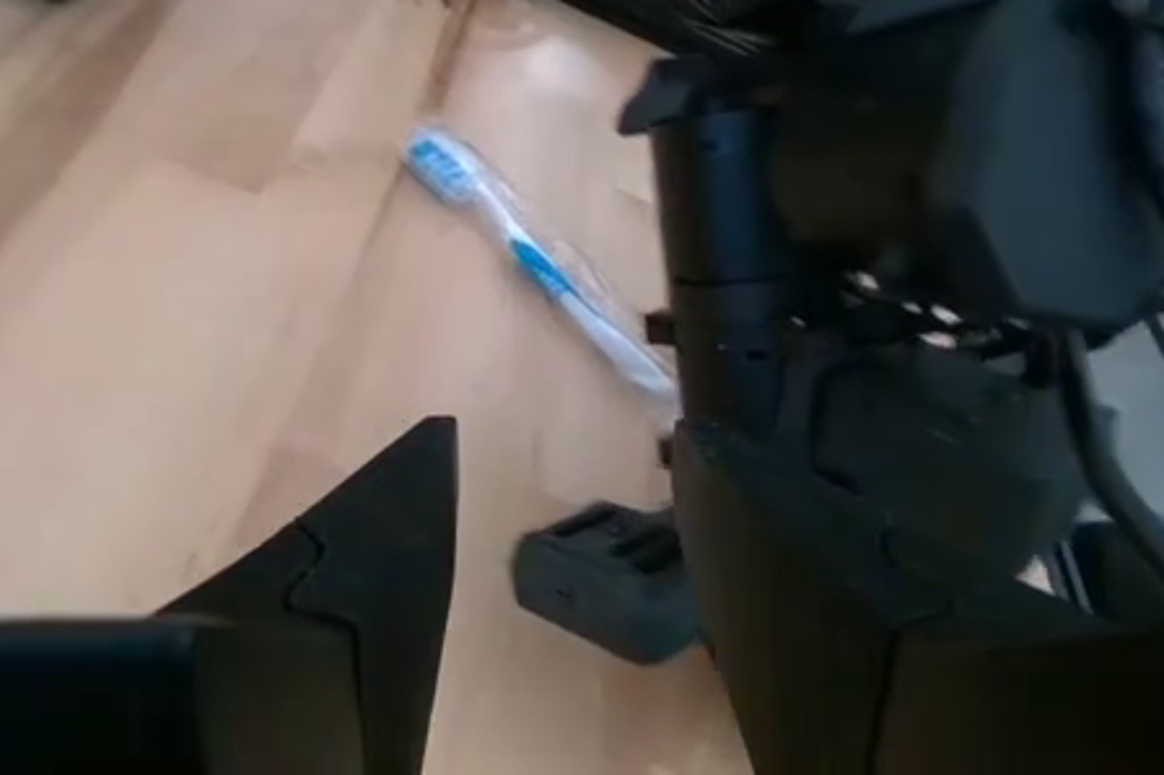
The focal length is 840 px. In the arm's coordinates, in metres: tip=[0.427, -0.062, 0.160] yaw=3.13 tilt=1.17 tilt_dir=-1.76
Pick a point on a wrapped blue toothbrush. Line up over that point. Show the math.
Wrapped blue toothbrush: pixel (527, 255)
Where the gripper would land: below the image
Gap right in the image ≈ 0.059 m
Gap up in the image ≈ 0.212 m
Image right, in the arm's axes = (cos(yaw), sin(yaw)) = (cos(3.13), sin(3.13)) = (-1.000, 0.012)
Image up, in the arm's axes = (-sin(yaw), cos(yaw)) = (-0.012, -1.000)
Move = gap right × image right + gap up × image up = 0.059 × (-1.000, 0.012) + 0.212 × (-0.012, -1.000) = (-0.062, -0.211) m
Goal = tip + move = (0.427, -0.062) + (-0.062, -0.211) = (0.365, -0.273) m
Distance to move = √((-0.062)² + (-0.211)²) = 0.220 m
Lined up before the move (within 0.02 m)? 0.220 ≥ 0.02, so no
